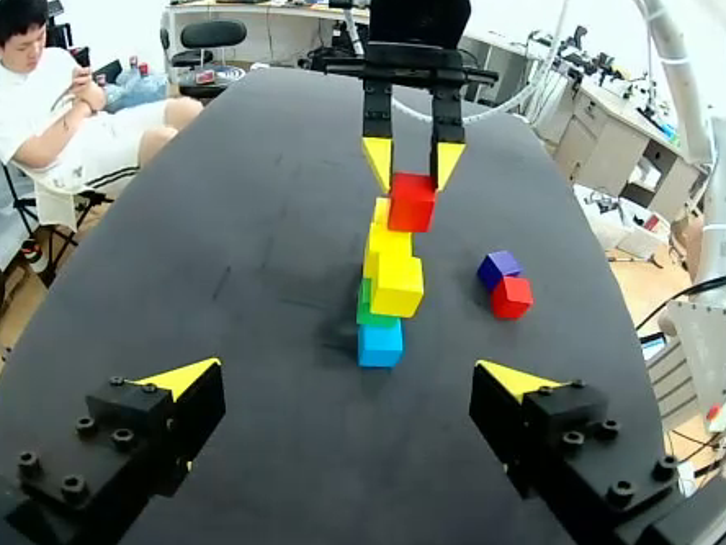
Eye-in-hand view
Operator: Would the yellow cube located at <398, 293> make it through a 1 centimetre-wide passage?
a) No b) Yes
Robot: a
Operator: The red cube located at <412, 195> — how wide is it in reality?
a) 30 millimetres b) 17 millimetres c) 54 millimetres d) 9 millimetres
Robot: a
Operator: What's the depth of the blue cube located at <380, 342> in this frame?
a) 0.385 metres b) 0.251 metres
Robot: b
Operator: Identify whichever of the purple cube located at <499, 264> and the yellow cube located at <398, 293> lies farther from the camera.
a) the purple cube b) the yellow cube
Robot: a
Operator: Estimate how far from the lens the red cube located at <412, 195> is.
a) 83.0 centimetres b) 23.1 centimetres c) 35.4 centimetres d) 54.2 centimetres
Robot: b
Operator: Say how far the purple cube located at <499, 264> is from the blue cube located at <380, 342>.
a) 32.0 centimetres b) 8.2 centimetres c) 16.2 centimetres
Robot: c
